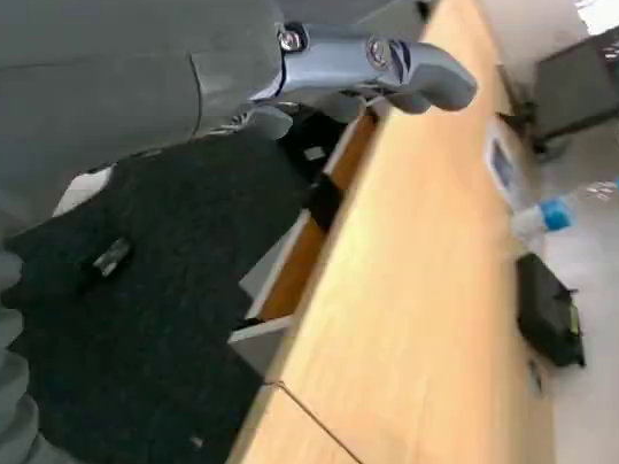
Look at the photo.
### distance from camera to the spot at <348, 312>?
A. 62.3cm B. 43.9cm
B

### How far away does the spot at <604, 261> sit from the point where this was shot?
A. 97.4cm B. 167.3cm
A

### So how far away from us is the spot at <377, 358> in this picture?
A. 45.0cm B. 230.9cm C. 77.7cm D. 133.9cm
A

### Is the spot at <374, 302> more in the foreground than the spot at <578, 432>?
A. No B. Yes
B

